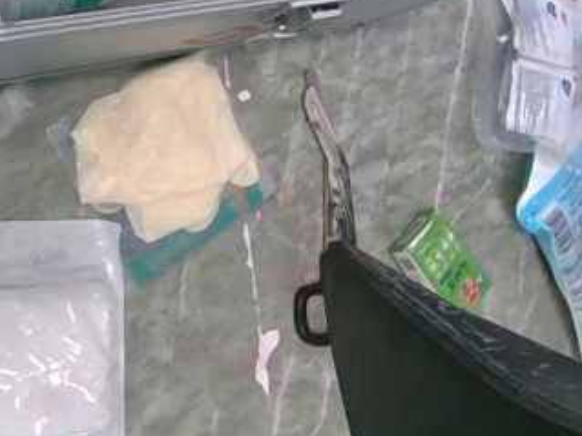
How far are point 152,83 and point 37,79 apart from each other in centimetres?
5.3

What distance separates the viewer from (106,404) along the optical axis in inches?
13.42

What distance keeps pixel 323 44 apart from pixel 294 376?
177 mm

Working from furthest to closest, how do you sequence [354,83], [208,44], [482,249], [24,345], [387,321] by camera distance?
[482,249]
[354,83]
[208,44]
[24,345]
[387,321]

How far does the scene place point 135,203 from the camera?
36.0 centimetres

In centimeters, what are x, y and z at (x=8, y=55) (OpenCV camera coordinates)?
(-9.5, -5.5, 25.0)

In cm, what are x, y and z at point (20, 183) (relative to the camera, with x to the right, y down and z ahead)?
(-11.9, -1.5, 33.4)

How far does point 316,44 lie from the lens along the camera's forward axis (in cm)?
43.2

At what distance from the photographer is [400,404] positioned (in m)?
0.11

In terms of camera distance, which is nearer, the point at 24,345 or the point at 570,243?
the point at 24,345

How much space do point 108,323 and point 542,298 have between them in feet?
0.98

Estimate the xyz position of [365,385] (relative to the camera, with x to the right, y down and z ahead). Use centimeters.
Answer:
(1.1, 2.6, 13.0)

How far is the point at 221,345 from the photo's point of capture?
395 millimetres

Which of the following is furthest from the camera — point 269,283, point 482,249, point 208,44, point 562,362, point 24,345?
point 482,249

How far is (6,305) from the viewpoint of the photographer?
12.43 inches

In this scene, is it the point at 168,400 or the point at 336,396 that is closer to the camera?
the point at 168,400

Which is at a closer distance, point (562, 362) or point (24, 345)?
point (562, 362)

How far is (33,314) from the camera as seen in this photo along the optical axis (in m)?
0.32

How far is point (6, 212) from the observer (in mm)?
330

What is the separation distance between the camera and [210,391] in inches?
15.40

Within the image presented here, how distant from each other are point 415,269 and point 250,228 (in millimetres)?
99

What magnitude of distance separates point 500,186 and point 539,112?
4.9cm
